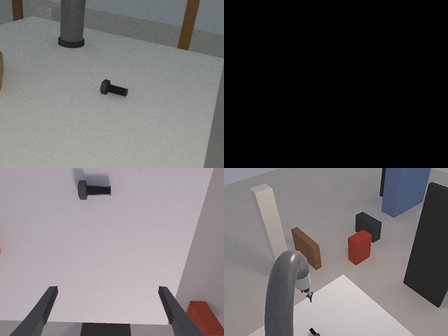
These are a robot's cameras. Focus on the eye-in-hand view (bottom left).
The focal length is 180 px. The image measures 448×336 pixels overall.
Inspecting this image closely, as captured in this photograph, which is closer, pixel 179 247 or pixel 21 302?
pixel 179 247

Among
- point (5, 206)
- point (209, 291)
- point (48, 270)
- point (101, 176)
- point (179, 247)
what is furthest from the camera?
point (209, 291)

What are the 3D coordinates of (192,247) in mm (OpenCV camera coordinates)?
(632, -32, 1397)

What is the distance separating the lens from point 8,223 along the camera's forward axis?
0.39 m

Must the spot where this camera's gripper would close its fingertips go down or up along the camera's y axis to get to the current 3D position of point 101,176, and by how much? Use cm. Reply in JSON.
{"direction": "up", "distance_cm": 17.0}

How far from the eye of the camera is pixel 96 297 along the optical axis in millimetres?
492

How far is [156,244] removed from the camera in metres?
0.42

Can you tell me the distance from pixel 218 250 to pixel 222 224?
21.5cm

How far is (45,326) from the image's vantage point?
181.8 centimetres

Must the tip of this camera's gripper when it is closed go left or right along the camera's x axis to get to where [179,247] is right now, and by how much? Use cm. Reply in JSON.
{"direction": "right", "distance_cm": 16.1}

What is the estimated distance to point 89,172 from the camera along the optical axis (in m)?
0.34

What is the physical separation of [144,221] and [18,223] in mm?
276

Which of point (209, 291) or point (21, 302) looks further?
point (209, 291)

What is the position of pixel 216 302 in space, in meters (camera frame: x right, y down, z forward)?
(0.985, 0.470, 1.675)

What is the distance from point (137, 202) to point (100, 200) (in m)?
0.08

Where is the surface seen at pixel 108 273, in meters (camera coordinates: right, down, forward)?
(-0.009, 0.054, 0.454)

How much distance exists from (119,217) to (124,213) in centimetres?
1.2

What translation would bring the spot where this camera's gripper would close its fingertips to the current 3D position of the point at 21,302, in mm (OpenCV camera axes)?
(-251, 116, 385)

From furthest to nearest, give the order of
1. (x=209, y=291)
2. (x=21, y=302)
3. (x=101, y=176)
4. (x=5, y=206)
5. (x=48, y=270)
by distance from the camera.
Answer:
(x=209, y=291) > (x=21, y=302) > (x=48, y=270) > (x=5, y=206) > (x=101, y=176)

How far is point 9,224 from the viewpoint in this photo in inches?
15.30

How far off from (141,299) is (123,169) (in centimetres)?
33.6

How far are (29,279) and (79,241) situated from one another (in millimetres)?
176

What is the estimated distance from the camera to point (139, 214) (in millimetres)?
380

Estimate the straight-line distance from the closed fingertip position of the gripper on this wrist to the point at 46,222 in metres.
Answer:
0.32

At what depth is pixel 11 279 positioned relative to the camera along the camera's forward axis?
1.508 ft

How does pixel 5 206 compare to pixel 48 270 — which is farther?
pixel 48 270

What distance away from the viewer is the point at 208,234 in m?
1.34
